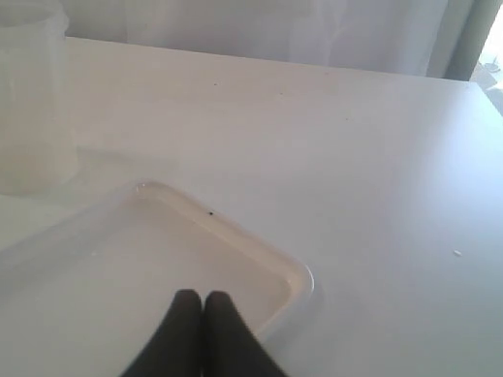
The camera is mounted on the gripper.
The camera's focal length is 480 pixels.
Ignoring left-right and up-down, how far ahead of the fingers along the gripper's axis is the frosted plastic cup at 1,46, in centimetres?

Measured along the approach axis, the fingertips are short of the frosted plastic cup at 1,46 by 21.8 cm.

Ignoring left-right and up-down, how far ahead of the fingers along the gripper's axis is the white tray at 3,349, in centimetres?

Measured along the approach axis, the fingertips are short of the white tray at 3,349 by 12.3 cm.

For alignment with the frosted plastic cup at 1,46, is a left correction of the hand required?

Yes.

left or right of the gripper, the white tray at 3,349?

For alignment with the white tray at 3,349, the direction of travel is left.

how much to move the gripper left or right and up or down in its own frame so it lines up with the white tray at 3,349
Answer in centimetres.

Aligning the claw with the white tray at 3,349 in the gripper's own frame takes 10.7 cm to the left and 9.0 cm down.

